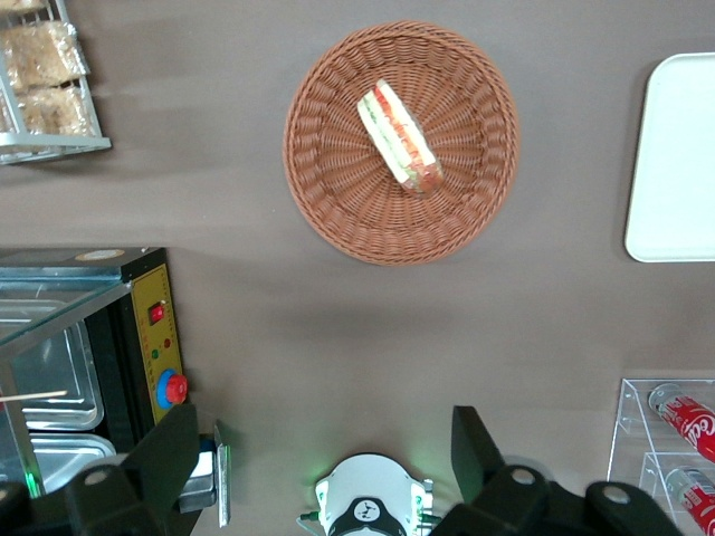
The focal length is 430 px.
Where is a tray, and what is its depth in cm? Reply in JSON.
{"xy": [675, 155], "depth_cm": 56.9}
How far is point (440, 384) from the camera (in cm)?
68.8
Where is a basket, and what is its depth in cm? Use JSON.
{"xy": [334, 189], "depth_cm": 59.7}
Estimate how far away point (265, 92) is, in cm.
58.1
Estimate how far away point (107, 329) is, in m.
0.543
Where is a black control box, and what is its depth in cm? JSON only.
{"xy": [155, 346], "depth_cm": 61.4}
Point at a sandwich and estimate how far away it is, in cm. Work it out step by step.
Pixel: (399, 136)
Edge pixels: (369, 90), (431, 191)
Size in pixels = sqrt((431 - 369)^2 + (191 - 90)^2) = 119 px
True size: about 14.8 cm
Distance = focal length * true size / size in pixels = 430 * 14.8 / 119 = 53.5 cm
